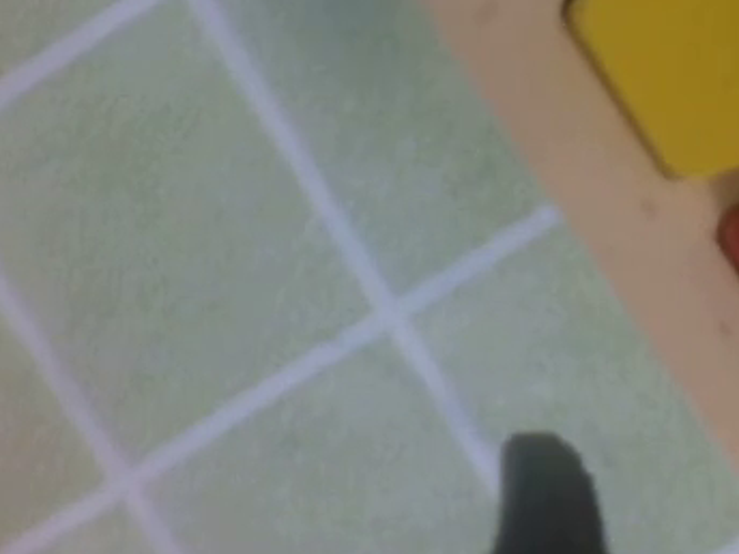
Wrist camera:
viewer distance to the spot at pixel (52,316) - 6 inches
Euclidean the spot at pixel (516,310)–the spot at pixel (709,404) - 1 inch
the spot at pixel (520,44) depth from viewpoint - 6 inches
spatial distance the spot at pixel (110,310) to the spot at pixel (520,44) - 2 inches
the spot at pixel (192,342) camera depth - 6 inches
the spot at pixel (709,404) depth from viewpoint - 6 inches
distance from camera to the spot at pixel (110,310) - 6 inches
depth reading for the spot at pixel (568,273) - 6 inches
